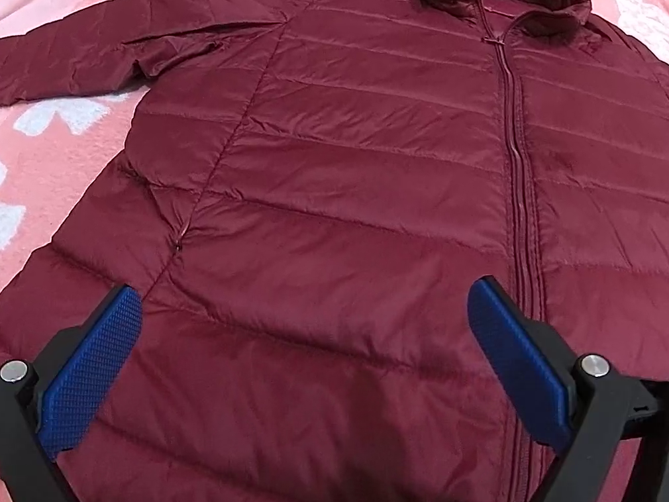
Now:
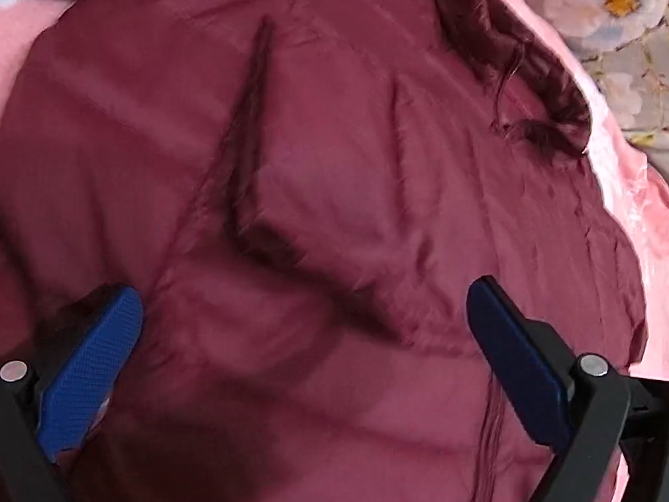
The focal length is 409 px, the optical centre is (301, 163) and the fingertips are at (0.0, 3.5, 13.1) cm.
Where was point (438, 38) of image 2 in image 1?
[414, 7]
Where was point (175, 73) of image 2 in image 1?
[212, 90]
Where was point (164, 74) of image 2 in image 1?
[206, 93]
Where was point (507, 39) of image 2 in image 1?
out of view
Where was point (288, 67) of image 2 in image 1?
[281, 68]
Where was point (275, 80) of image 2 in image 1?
[273, 77]
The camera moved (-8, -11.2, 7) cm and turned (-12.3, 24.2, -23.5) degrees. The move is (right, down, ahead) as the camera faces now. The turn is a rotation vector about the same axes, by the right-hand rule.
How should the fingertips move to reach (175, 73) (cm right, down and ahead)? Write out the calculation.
Match in image 1: (212, 90)
Lens distortion: small
Without the rotation = (212, 90) rotated by (12.3, -24.2, 23.5) degrees = (60, -111)
Shift in y = -111 - 73 = -184 px
Pixels from centre = -111 - 163 = -274 px
Depth = (focal length · move down - pixels from centre · move ahead) / shift = (409 · (-11.2) - (-274) · 7) / (-184) = (-4580.8 - (-1918)) / (-184) = -2662.8 / (-184) = 14.5 cm
Right of the camera ≈ -4.7 cm
Down from the camera ≈ -3.4 cm
From the fingertips = (right, down, depth) - fingertips = (-4.7, -3.4, 14.5) - (0.0, 3.5, 13.1) = (-4.7, -6.9, 1.4) cm
Would the fingertips close on that exact spot? no
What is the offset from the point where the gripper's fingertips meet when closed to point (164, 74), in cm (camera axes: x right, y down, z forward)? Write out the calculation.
Match in image 1: (206, 93)
Lens distortion: small
Without the rotation = (206, 93) rotated by (12.3, -24.2, 23.5) degrees = (50, -112)
Shift in y = -112 - 74 = -186 px
Pixels from centre = -112 - 163 = -275 px
Depth = (focal length · move down - pixels from centre · move ahead) / shift = (409 · (-11.2) - (-275) · 7) / (-186) = (-4580.8 - (-1925)) / (-186) = -2655.8 / (-186) = 14.3 cm
Right of the camera ≈ -5.1 cm
Down from the camera ≈ -3.3 cm
From the fingertips = (right, down, depth) - fingertips = (-5.1, -3.3, 14.3) - (0.0, 3.5, 13.1) = (-5.1, -6.8, 1.2) cm
Would the fingertips close on that exact spot? no
